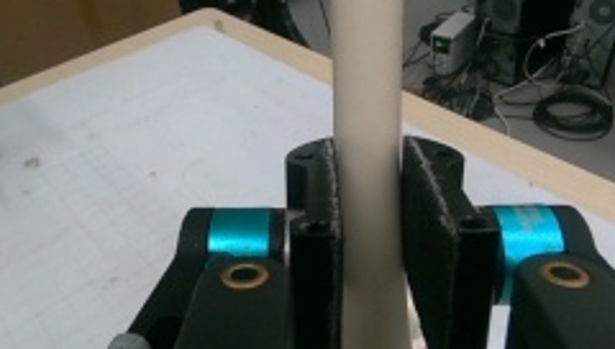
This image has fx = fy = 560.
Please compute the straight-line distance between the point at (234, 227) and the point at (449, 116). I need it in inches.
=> About 22.4 inches, straight-line.
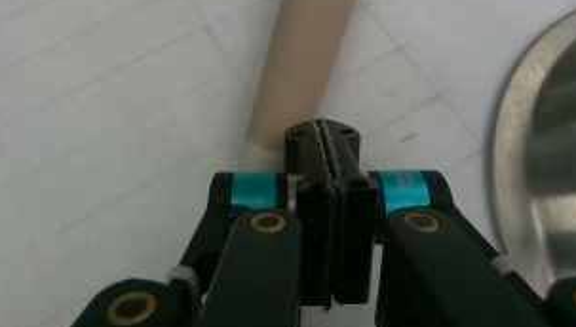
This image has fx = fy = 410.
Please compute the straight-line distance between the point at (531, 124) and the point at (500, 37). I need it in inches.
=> About 1.3 inches, straight-line.
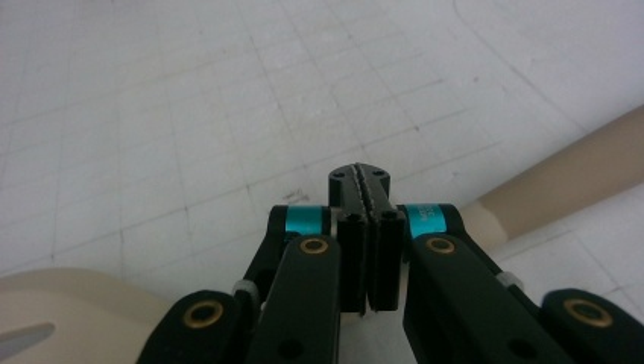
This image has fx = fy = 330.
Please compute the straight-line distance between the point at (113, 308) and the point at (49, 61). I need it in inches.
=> About 6.4 inches, straight-line.
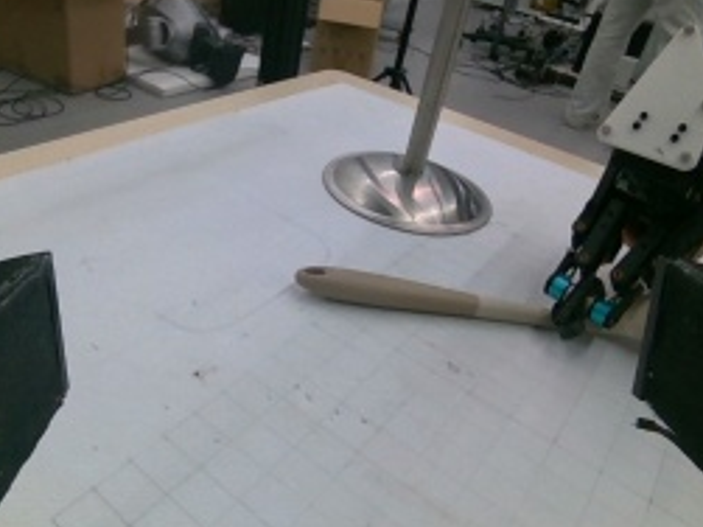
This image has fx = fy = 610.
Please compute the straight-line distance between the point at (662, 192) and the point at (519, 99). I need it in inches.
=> About 116.5 inches, straight-line.
